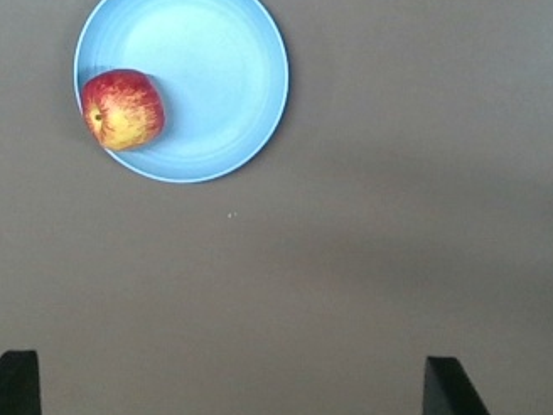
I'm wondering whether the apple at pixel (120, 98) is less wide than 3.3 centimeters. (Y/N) N
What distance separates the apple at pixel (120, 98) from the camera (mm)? roughly 567 millimeters
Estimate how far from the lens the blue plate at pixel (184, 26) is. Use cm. roughly 61 centimeters
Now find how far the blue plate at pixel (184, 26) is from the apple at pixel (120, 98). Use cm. roughly 10 centimeters
